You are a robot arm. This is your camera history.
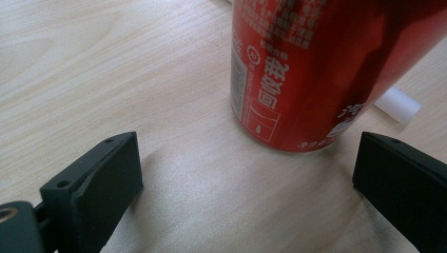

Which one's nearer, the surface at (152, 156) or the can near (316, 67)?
The can near (316, 67) is closer to the camera.
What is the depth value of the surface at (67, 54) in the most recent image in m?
Maybe 0.13 m.
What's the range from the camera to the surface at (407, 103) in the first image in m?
Somewhere near 0.11 m.
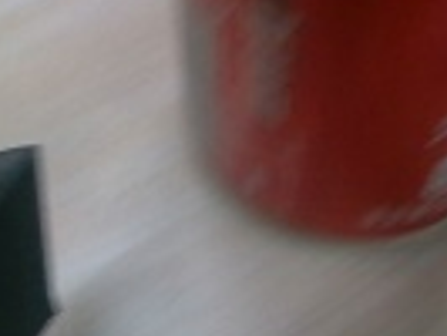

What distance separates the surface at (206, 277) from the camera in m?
About 0.12 m.
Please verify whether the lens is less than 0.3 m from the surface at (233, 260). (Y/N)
Y
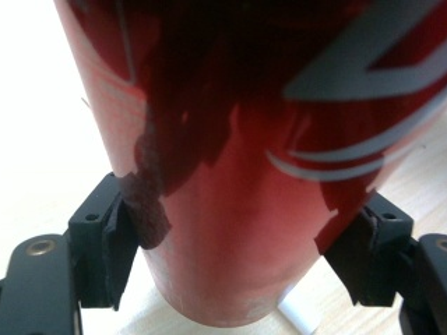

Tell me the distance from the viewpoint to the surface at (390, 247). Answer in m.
Estimated at 0.07 m.
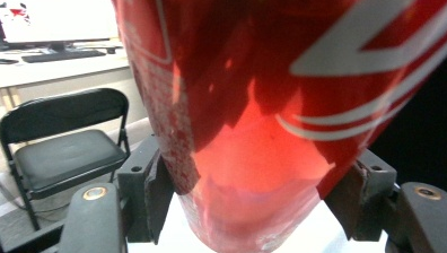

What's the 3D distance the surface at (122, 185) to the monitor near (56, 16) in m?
Roughly 1.85 m.
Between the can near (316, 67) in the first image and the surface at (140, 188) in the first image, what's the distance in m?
That's roughly 0.08 m.
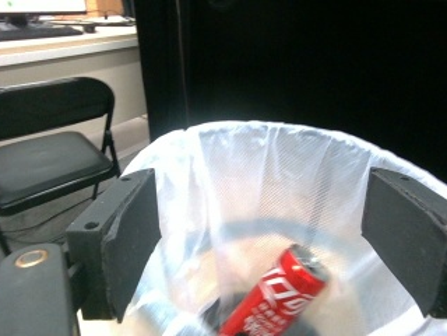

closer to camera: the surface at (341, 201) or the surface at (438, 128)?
It's the surface at (341, 201).
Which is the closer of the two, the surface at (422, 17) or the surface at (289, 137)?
The surface at (289, 137), I think.
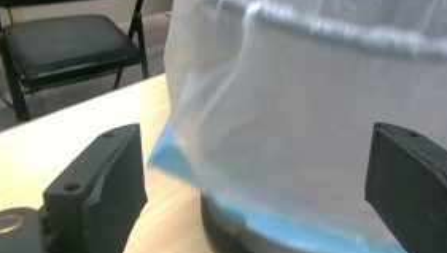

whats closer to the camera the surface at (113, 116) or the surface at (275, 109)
the surface at (275, 109)
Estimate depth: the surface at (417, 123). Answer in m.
Its depth is about 0.16 m.
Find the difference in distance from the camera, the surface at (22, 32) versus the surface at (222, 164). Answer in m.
Close to 0.97 m.
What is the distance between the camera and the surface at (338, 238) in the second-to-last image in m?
That's 0.32 m.
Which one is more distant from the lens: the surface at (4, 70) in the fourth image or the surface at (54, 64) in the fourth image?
The surface at (54, 64) in the fourth image is further.
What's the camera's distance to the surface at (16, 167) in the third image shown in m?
Around 0.18 m.
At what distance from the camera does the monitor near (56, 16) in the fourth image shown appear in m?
1.48 m or so.
